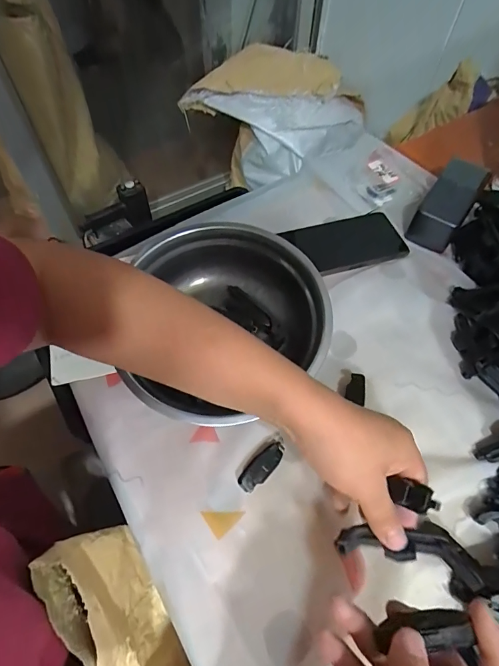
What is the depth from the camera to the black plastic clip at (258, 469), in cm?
33.8
